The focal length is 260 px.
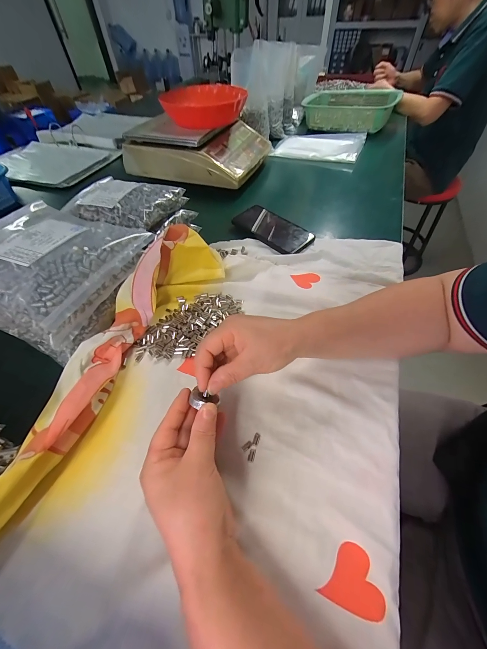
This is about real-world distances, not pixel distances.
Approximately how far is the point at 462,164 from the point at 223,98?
3.602 ft

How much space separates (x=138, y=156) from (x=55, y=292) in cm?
51.1

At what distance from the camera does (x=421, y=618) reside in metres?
0.286

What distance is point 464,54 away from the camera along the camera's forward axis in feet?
2.569

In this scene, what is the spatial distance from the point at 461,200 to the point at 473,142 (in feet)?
1.042

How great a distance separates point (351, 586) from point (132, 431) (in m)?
0.238

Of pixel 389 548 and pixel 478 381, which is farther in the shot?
pixel 478 381

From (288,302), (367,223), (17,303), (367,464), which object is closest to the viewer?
(367,464)

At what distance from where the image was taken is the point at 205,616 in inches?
6.13

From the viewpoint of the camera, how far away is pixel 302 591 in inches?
7.87

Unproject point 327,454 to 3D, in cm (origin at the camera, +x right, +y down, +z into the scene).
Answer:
(8.5, 13.2, 26.0)

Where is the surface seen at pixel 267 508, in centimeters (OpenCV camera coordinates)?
(2.2, 16.8, 23.5)

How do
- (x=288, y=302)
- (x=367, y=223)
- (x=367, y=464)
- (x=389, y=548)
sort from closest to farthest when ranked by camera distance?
(x=389, y=548) → (x=367, y=464) → (x=288, y=302) → (x=367, y=223)

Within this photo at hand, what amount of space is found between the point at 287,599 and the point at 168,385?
0.722ft

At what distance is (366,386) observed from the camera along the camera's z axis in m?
0.304

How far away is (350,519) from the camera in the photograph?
0.744ft

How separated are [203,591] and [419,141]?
1.408m

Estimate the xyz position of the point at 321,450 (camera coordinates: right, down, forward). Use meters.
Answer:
(0.080, 0.129, 0.263)

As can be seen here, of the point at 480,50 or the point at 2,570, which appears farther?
the point at 480,50

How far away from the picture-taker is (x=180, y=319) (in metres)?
0.375

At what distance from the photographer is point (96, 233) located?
352 mm

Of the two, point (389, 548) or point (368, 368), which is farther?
point (368, 368)

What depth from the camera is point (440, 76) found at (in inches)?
34.29
